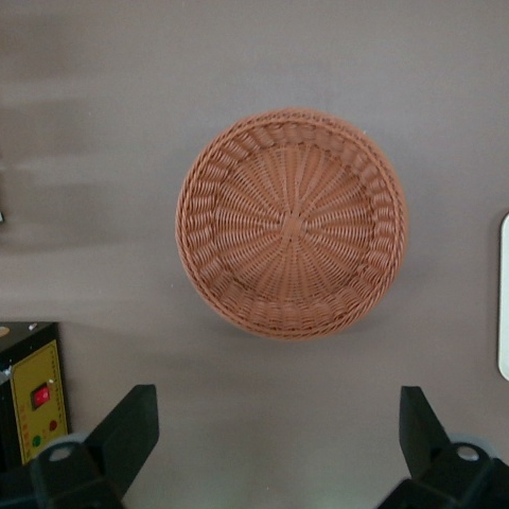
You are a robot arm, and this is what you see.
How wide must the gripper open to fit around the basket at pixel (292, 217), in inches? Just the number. 11.4
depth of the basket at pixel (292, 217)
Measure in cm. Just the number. 55.9
